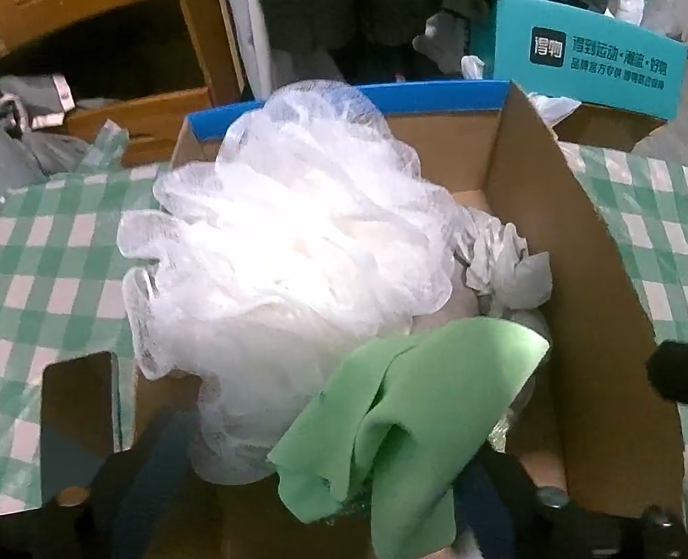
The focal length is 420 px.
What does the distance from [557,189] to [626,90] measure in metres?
0.45

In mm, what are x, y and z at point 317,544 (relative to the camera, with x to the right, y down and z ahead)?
(-13, 157, 213)

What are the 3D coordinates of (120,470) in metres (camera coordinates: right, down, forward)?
(-0.047, 0.041, 0.074)

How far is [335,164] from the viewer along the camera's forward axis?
16.7 cm

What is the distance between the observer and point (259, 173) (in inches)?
5.95

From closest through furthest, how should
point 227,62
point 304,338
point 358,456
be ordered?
point 358,456 < point 304,338 < point 227,62

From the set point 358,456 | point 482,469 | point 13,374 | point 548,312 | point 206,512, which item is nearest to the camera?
point 482,469

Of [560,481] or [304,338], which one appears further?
[560,481]

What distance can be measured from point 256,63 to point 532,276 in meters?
0.57

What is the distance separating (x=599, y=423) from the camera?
189 millimetres

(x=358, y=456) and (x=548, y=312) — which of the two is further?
(x=548, y=312)

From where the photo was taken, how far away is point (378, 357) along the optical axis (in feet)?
0.38

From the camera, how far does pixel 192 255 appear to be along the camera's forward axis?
0.14m

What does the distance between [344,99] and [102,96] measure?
84.9cm

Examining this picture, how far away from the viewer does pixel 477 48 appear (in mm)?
504

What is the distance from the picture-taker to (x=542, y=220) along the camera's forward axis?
0.24 m

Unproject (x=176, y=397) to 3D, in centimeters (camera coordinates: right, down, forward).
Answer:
(-8.2, 5.8, 18.9)

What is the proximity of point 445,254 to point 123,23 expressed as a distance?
915 millimetres

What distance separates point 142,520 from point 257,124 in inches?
5.56

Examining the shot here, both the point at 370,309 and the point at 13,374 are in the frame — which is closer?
the point at 370,309

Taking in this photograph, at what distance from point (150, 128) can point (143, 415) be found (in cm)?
75.5

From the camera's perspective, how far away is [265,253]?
0.15 meters

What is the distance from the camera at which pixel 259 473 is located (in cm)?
16.3
